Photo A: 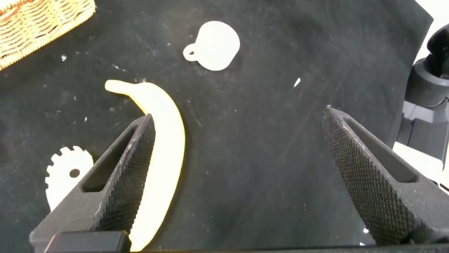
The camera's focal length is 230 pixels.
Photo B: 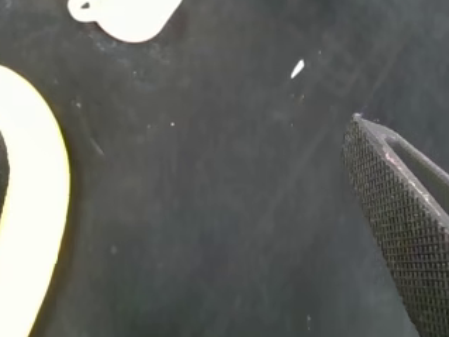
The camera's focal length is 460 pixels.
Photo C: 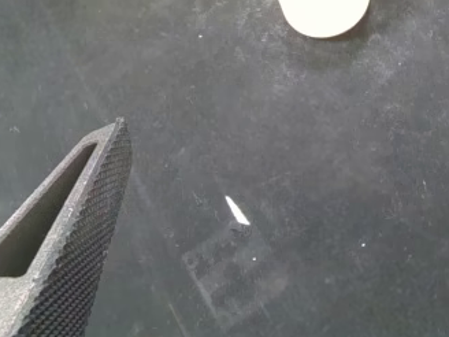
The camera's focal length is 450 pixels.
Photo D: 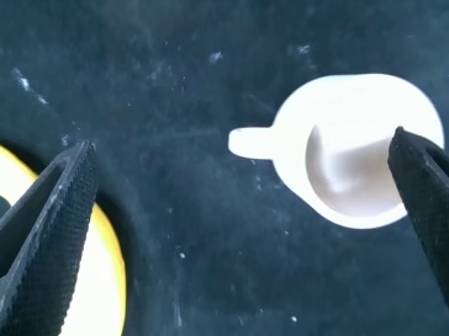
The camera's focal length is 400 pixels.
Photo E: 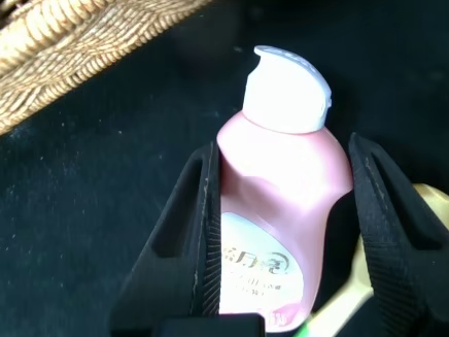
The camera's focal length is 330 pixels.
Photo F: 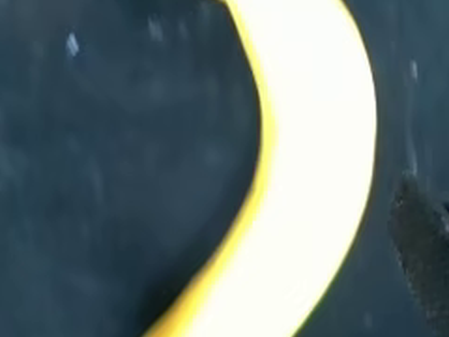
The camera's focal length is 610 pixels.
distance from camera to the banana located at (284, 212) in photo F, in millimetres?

191 mm

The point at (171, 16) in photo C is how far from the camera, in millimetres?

324 mm

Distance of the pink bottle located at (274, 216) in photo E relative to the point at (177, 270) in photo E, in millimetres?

48 mm

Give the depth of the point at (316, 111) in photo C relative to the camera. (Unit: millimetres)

263 mm

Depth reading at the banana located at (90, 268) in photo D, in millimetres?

147 mm

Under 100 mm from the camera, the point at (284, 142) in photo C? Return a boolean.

False

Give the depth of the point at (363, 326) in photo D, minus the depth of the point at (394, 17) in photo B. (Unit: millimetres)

-252 mm

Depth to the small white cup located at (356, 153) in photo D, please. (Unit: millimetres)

139 mm

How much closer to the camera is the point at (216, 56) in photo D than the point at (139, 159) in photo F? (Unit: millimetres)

44 mm

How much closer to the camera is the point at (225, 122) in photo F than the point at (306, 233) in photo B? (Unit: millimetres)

116 mm

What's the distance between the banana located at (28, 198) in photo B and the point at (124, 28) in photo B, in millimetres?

135 mm

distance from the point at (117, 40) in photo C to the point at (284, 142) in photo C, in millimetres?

156 mm

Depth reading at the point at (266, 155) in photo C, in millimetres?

267 mm

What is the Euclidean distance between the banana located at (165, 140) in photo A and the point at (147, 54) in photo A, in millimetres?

127 mm

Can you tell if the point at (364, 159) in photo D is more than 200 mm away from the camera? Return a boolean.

False

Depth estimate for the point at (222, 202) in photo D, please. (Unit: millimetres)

175 mm

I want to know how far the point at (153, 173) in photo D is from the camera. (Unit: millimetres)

167 mm

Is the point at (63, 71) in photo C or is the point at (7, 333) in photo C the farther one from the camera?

The point at (63, 71) in photo C

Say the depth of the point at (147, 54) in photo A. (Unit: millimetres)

293 mm

